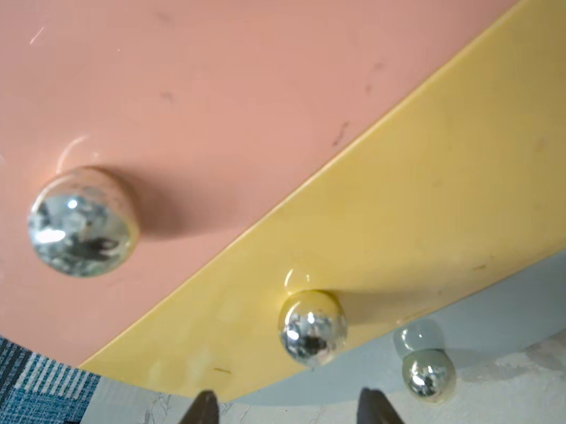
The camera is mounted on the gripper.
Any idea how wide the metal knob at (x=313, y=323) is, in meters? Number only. 0.019
